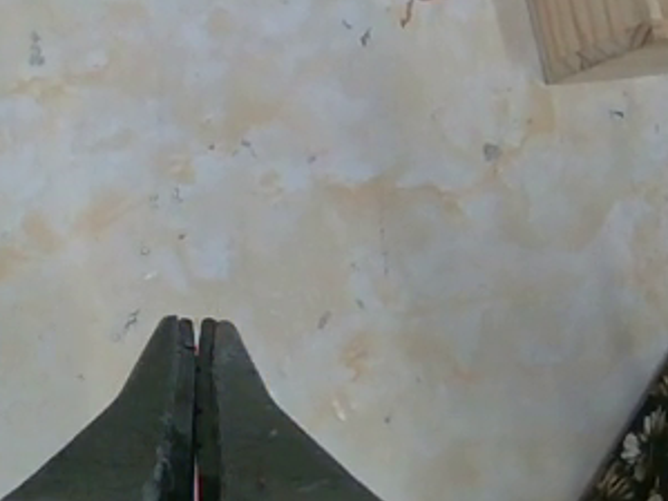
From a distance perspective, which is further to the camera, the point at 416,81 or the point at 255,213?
the point at 416,81

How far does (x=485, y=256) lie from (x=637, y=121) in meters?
0.086

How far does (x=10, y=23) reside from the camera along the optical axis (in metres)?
0.262

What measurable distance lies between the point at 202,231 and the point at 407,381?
80 mm

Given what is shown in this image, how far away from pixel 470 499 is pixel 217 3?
0.173m

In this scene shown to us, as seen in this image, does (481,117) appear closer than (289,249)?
No

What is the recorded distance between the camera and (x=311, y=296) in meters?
0.295

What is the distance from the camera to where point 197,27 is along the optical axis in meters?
0.289

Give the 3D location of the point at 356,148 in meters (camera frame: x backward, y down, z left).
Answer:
(-0.309, -0.032, -0.006)

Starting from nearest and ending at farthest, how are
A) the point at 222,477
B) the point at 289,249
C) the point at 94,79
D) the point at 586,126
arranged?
the point at 222,477
the point at 94,79
the point at 289,249
the point at 586,126

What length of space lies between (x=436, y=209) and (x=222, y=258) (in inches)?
3.04

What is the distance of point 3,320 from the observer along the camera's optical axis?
25.1 centimetres

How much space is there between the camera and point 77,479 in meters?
0.088

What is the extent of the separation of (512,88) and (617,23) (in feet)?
0.133

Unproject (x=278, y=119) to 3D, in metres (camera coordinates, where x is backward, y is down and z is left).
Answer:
(-0.298, -0.040, 0.018)

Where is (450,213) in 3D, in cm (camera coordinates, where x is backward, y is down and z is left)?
(-32.2, -1.2, -3.6)

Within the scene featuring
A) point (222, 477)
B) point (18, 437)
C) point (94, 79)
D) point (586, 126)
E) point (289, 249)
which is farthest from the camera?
point (586, 126)

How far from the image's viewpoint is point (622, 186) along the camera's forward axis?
0.358 metres

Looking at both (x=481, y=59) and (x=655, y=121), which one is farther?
(x=655, y=121)

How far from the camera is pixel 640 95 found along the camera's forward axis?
0.369m

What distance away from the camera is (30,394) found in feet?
0.827

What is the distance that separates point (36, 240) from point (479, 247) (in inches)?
5.72

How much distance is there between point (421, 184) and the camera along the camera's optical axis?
12.56 inches
